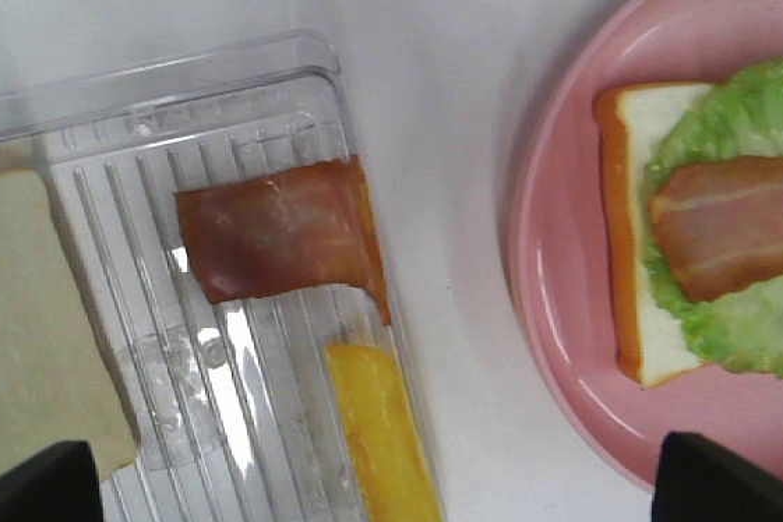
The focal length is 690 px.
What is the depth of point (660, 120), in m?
0.243
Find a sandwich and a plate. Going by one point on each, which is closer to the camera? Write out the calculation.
Sandwich: at (716, 166), depth ~ 24.0 cm
Plate: at (768, 419), depth ~ 28.7 cm
Comparison: 24.0 < 28.7
Answer: sandwich
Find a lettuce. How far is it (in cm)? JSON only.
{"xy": [768, 112], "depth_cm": 24.3}
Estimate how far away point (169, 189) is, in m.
0.249
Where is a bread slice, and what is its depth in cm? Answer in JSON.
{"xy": [635, 115], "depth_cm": 24.2}
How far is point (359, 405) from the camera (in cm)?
25.9
